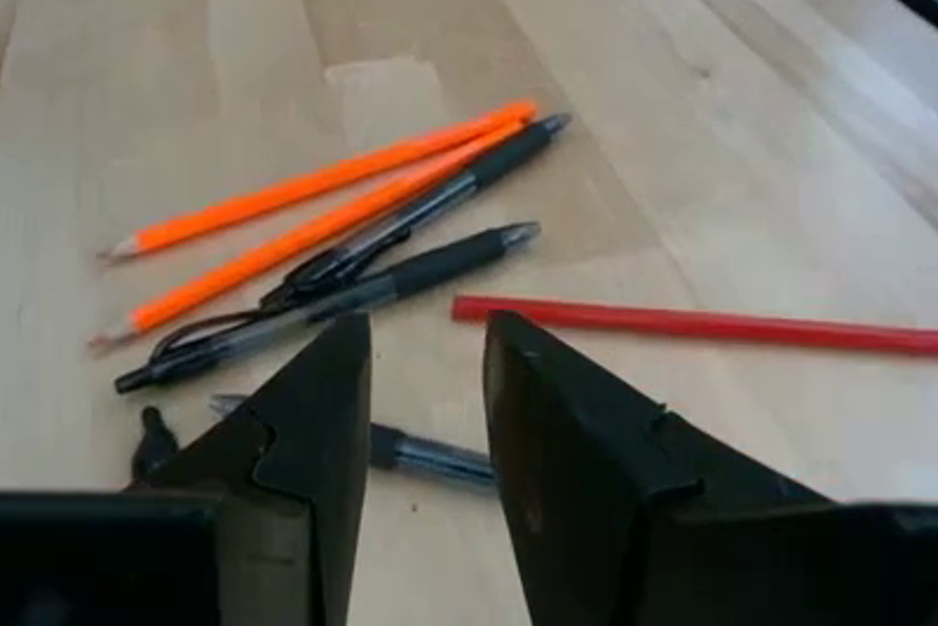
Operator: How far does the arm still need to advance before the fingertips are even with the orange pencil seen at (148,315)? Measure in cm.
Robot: 11.4 cm
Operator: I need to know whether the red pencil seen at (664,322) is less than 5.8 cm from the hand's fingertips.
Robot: no
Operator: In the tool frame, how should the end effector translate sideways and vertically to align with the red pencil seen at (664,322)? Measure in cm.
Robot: right by 8.1 cm, down by 5.4 cm
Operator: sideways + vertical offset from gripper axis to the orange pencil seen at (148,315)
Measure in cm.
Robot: left by 7.6 cm, down by 5.5 cm
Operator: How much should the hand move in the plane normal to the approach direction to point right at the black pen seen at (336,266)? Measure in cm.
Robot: left by 1.8 cm, down by 4.3 cm
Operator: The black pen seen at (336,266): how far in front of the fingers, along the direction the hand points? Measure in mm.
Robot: 126 mm
